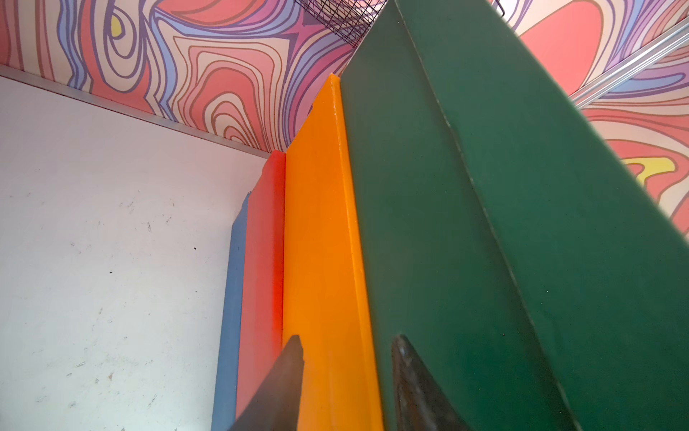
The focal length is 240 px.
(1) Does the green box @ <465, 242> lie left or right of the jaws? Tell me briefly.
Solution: Confirmed: right.
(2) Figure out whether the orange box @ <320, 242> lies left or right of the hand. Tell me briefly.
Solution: Left for the orange box @ <320, 242>.
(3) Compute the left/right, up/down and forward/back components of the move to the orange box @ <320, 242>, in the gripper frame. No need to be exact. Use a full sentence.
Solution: It's 21 mm to the left, 23 mm down and 105 mm forward.
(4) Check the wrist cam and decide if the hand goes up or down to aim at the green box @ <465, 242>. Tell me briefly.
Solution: Move up in the image.
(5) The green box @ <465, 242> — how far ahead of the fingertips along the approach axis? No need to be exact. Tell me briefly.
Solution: 25 mm along the approach axis.
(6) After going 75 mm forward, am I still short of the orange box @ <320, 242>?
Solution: yes
